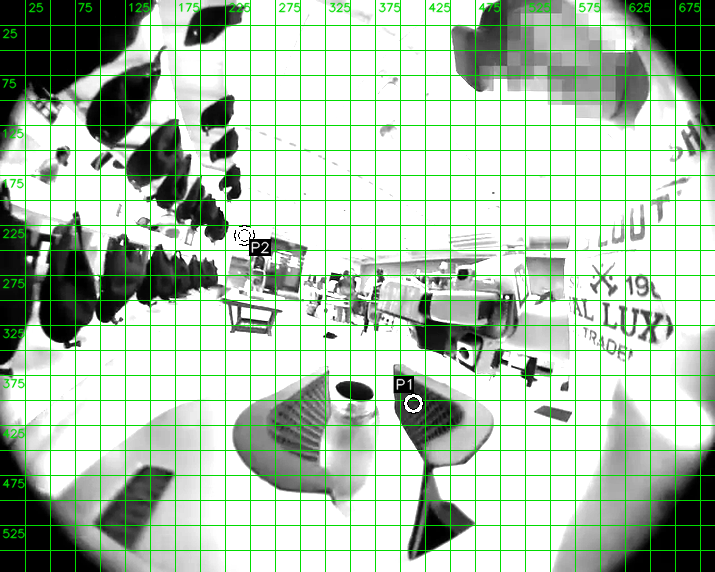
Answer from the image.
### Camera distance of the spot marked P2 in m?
4.07 m

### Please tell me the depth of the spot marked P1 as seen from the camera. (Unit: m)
0.09 m

